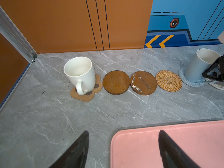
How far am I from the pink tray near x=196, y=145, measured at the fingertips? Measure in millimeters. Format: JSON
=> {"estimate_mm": 289}
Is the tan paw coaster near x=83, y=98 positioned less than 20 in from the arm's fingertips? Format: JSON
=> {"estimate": true}
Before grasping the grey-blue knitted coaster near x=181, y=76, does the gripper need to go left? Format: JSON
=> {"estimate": false}
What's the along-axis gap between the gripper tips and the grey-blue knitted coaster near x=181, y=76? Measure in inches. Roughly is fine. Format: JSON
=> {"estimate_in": 12}
